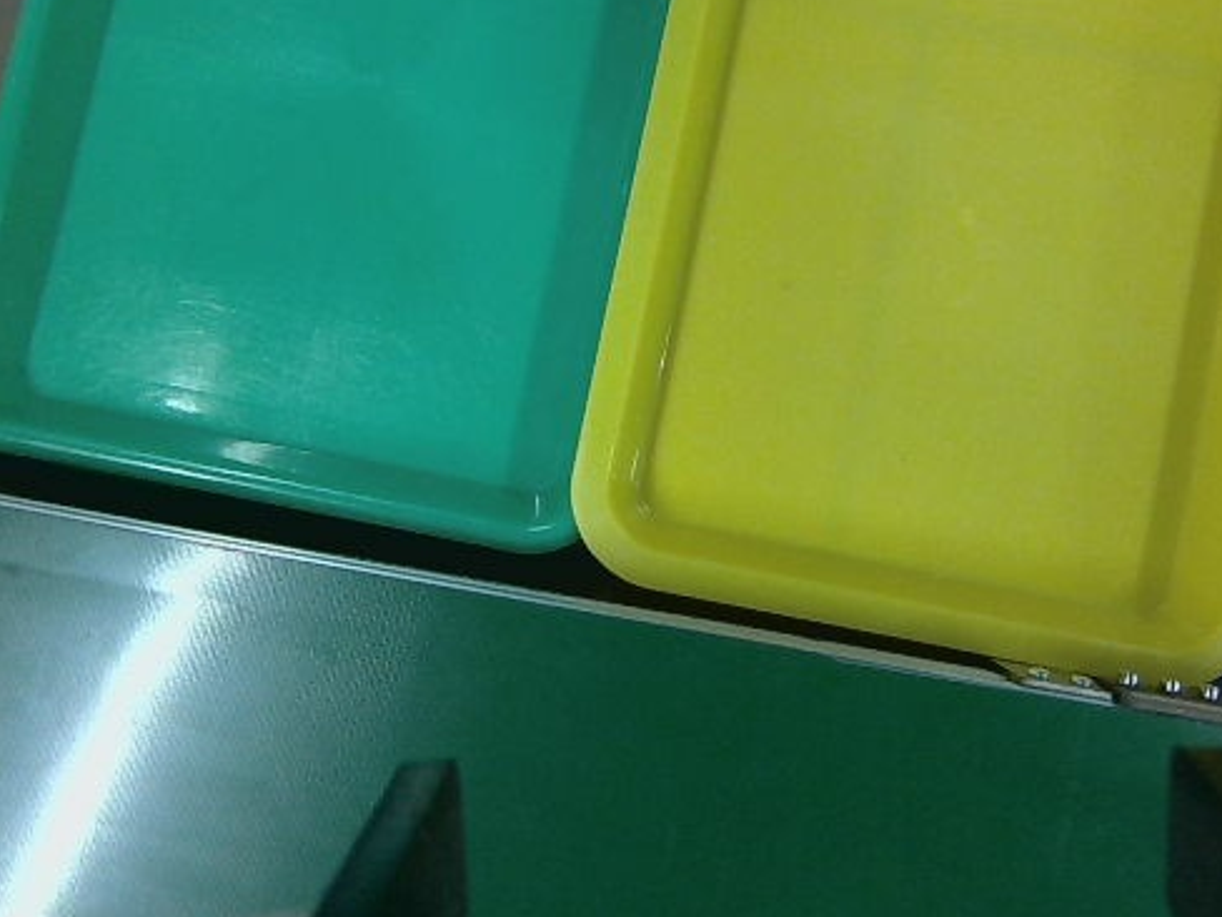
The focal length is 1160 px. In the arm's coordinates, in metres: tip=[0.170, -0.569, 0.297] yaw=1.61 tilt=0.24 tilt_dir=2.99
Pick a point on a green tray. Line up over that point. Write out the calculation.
Green tray: pixel (296, 229)
Spot straight below the gripper: (729, 619)
Offset right in the image ≈ -0.163 m
Offset up in the image ≈ 0.151 m
Image right, in the arm's axes = (cos(yaw), sin(yaw)) = (cos(1.61), sin(1.61)) = (-0.039, 0.999)
Image up, in the arm's axes = (-sin(yaw), cos(yaw)) = (-0.999, -0.039)
Move = offset right · image right + offset up · image up = -0.163 · (-0.039, 0.999) + 0.151 · (-0.999, -0.039) = (-0.144, -0.169) m
Goal = tip + move = (0.170, -0.569) + (-0.144, -0.169) = (0.026, -0.738) m
Distance to move = √((-0.144)² + (-0.169)²) = 0.222 m
Lined up already (within 0.02 m)? 0.222 ≥ 0.02, so no
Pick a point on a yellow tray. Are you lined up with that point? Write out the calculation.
Yellow tray: pixel (952, 367)
Spot straight below the gripper: (729, 619)
Offset right in the image ≈ 0.093 m
Offset up in the image ≈ 0.091 m
Image right, in the arm's axes = (cos(yaw), sin(yaw)) = (cos(1.61), sin(1.61)) = (-0.039, 0.999)
Image up, in the arm's axes = (-sin(yaw), cos(yaw)) = (-0.999, -0.039)
Move = offset right · image right + offset up · image up = 0.093 · (-0.039, 0.999) + 0.091 · (-0.999, -0.039) = (-0.095, 0.089) m
Goal = tip + move = (0.170, -0.569) + (-0.095, 0.089) = (0.075, -0.480) m
Distance to move = √((-0.095)² + 0.089²) = 0.130 m
Lined up (within 0.02 m)? 0.130 ≥ 0.02, so no
